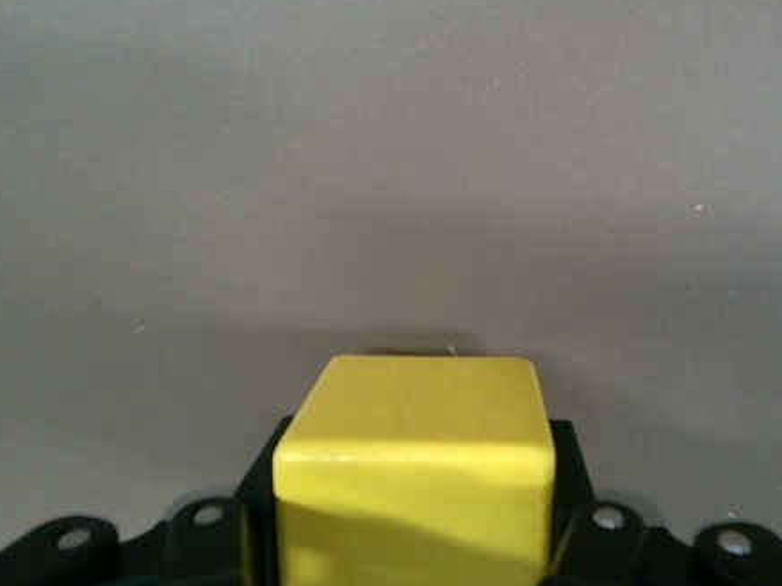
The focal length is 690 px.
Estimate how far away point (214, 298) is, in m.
0.18
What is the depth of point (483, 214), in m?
0.18
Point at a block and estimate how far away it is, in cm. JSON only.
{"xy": [414, 481], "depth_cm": 12.3}
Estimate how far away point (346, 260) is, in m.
0.18
